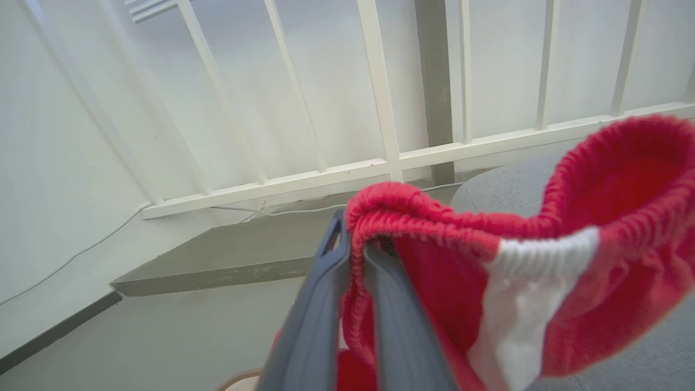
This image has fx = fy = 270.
How big is the depth gap between the spot at (255, 142) and the spot at (164, 131)? Round it. Spell it out. Thirteen centimetres.
Give me the depth of the spot at (134, 169). Round it. Spell it out. Eighty centimetres.
Depth to the spot at (137, 117), please. Round it. Spell it out. Seventy-nine centimetres.
Measure how far the spot at (134, 169) and the spot at (164, 131) are from each other. Round it. Spell it out. Fifteen centimetres.
Judging by depth only, is the spot at (127, 243) nearer to the viewer than the spot at (83, 367)? Nope.
Can you tell how far the spot at (276, 208) is from the camera? Round it. Spell it out. One hundred five centimetres.
Not the pixel distance, the real one: how far is the spot at (255, 142) from the spot at (127, 243)? Round it. Spell it out. Fifty-five centimetres.
